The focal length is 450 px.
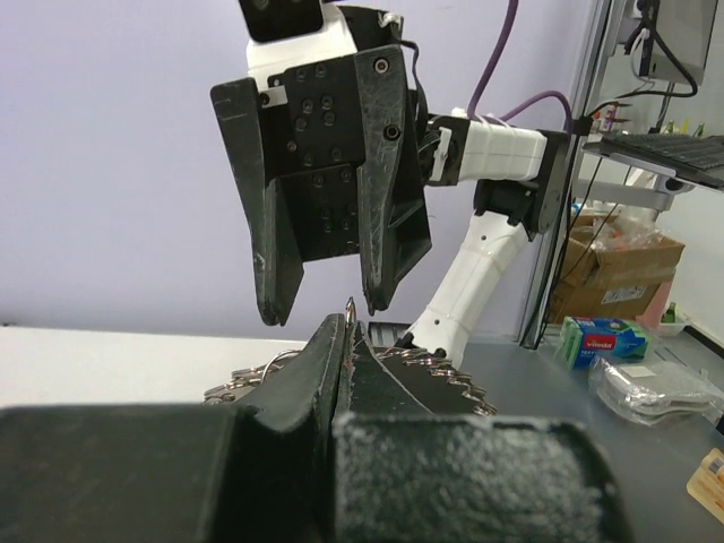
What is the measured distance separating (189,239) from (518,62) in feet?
2.01

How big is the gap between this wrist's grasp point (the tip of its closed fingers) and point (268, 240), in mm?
68

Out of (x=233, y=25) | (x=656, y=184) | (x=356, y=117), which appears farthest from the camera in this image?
(x=656, y=184)

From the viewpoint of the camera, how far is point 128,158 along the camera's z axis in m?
0.72

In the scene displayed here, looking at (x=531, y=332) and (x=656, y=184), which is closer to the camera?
(x=656, y=184)

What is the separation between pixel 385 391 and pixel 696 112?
12.244 feet

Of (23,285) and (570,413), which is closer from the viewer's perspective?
(570,413)

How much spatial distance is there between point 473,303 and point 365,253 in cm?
36.2

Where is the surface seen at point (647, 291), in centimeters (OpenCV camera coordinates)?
(66.2, 3.4, 101.3)

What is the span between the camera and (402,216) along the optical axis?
0.22m

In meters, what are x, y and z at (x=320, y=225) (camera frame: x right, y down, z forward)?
(-0.020, -0.027, 0.234)

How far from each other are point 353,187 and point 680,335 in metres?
3.06

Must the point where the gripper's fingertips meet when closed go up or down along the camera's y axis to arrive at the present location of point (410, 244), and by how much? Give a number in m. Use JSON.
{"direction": "up", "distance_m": 0.033}

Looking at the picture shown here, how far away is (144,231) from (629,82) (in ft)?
2.64

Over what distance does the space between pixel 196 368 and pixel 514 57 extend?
0.70 meters

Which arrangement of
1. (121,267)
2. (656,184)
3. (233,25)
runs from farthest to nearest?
(121,267) → (656,184) → (233,25)

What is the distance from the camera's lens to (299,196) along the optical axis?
22.8cm

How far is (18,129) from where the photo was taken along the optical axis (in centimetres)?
70.3

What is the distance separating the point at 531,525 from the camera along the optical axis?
29 millimetres

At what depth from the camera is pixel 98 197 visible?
74.9 centimetres

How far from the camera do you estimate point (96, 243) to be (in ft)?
2.56

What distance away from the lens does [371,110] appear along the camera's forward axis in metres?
0.20

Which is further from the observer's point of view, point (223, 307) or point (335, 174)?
point (223, 307)

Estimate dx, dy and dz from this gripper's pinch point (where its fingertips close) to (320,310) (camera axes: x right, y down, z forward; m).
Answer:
(-0.069, 0.047, 0.697)

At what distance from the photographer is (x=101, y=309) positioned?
83.3 cm

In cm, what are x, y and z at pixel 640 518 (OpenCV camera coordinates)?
(32.5, 28.0, 50.8)

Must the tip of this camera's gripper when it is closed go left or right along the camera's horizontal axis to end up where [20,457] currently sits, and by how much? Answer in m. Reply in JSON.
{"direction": "left", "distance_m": 0.020}
